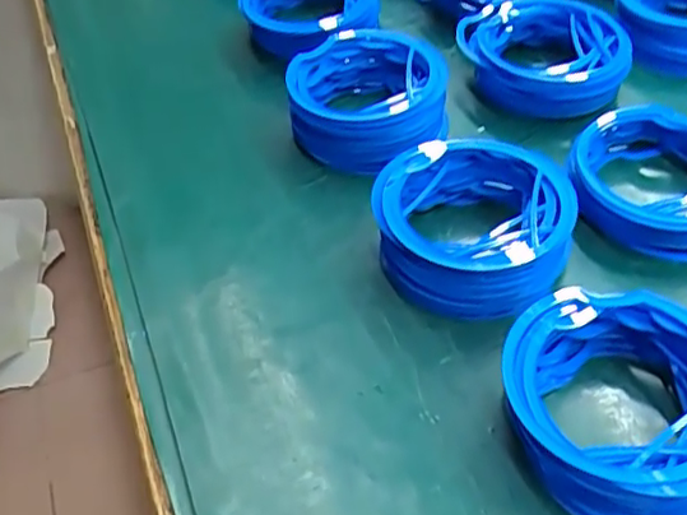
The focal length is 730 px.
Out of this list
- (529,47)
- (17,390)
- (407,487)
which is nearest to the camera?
(407,487)

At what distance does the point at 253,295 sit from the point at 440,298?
0.326 feet

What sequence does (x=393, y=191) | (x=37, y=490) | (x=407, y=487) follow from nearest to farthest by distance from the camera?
(x=407, y=487) → (x=393, y=191) → (x=37, y=490)

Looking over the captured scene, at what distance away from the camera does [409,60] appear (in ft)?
1.55

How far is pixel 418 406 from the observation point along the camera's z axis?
0.34m

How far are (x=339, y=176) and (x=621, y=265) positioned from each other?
0.563ft

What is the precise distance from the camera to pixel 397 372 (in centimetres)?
35.4

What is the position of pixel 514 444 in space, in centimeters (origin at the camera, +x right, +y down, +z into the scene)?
(7.5, 8.2, 32.4)

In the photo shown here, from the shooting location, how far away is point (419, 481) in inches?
12.39

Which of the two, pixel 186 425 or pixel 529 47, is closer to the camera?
pixel 186 425

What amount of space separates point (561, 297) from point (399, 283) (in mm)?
86

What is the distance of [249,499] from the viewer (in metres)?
0.31

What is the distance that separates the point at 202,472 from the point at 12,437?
1029 millimetres

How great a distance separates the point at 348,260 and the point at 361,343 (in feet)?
0.20

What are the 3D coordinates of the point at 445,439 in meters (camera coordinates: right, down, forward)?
(0.046, 0.081, 0.329)

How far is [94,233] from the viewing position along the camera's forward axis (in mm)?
445

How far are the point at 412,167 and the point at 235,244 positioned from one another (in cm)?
11.0

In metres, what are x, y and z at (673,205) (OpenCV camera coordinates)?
(0.178, -0.028, 0.396)

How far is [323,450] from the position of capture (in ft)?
1.07

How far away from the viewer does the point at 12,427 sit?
4.016 ft

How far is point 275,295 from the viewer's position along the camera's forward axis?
390mm

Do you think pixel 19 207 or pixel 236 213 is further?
pixel 19 207

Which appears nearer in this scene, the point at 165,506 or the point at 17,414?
the point at 165,506
